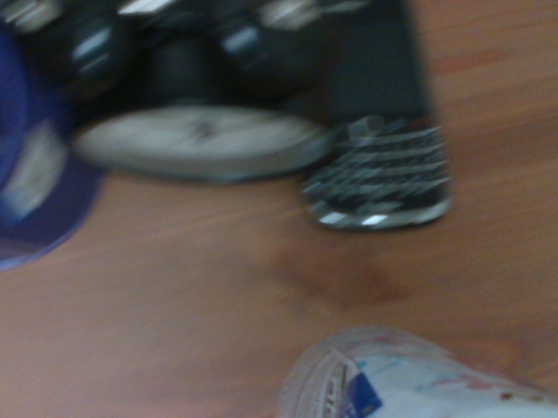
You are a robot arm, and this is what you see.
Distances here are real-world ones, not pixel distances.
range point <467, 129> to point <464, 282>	7.7 cm.
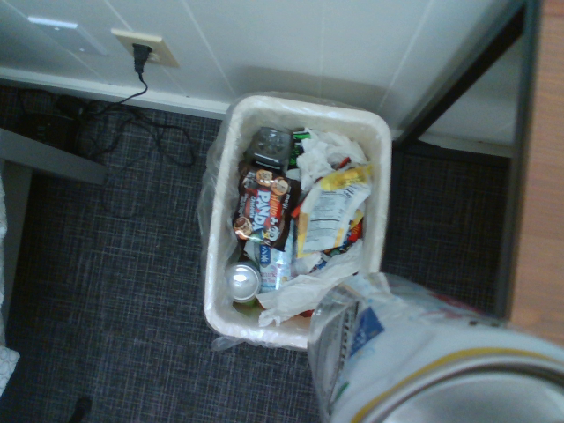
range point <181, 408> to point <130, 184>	53.2 cm.
